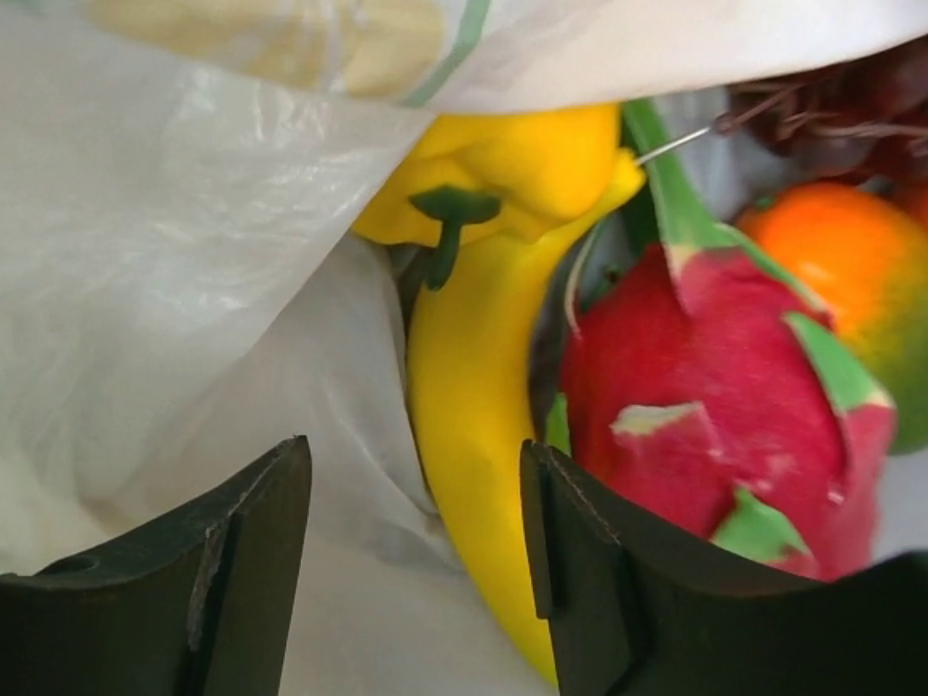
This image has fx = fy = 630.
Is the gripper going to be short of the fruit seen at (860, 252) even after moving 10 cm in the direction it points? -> nope
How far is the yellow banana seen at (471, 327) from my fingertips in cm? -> 4.4
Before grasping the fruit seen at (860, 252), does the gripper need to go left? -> nope
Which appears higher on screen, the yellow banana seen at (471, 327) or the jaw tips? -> the yellow banana seen at (471, 327)
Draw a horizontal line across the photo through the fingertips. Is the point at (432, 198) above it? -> yep
